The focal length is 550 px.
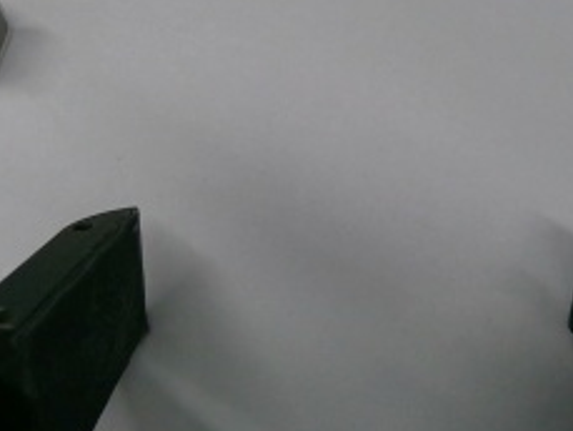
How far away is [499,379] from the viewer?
9.6cm

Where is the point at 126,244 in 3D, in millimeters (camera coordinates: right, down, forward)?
(-23, 4, 80)

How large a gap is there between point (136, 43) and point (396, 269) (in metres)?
0.08

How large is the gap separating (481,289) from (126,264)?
0.213 feet

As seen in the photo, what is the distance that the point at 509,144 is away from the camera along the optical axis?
0.12 meters

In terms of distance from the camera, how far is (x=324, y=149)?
118 millimetres

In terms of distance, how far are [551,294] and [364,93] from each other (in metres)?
0.06

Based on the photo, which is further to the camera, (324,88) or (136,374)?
(324,88)

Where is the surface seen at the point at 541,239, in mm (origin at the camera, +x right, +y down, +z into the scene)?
(51, 5, 107)

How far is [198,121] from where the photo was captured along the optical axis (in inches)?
4.80

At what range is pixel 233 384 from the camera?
3.79 inches

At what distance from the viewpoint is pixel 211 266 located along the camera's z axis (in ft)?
0.35

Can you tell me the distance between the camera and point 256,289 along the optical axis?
0.10 metres

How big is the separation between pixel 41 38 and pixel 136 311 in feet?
0.27

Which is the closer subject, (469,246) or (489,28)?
(469,246)

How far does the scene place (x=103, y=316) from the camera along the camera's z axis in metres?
0.07

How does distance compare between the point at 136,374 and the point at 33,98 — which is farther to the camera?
the point at 33,98

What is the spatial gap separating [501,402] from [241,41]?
0.320ft

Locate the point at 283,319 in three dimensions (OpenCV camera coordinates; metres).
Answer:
(0.000, 0.019, 0.101)

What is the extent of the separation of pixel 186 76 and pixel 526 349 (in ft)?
0.31

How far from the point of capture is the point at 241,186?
11.4cm
